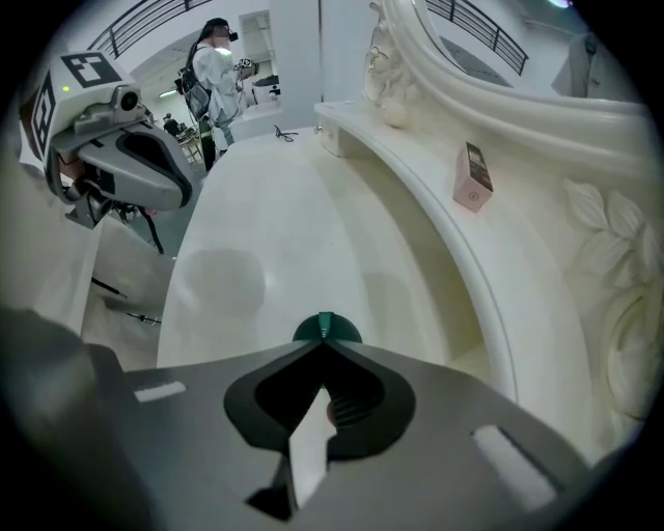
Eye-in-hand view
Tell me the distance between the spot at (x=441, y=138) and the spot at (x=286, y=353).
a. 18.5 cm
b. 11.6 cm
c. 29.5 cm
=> c. 29.5 cm
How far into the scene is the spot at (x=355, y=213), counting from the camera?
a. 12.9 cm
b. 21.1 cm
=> b. 21.1 cm
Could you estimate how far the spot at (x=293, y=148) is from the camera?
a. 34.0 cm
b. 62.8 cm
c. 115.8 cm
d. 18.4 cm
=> a. 34.0 cm
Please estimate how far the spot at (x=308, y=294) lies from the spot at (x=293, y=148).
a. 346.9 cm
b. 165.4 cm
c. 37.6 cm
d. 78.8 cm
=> c. 37.6 cm
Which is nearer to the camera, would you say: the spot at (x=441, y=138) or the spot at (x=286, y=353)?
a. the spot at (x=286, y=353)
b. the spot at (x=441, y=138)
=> a. the spot at (x=286, y=353)
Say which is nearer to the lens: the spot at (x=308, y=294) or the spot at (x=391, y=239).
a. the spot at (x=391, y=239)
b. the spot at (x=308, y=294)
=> b. the spot at (x=308, y=294)
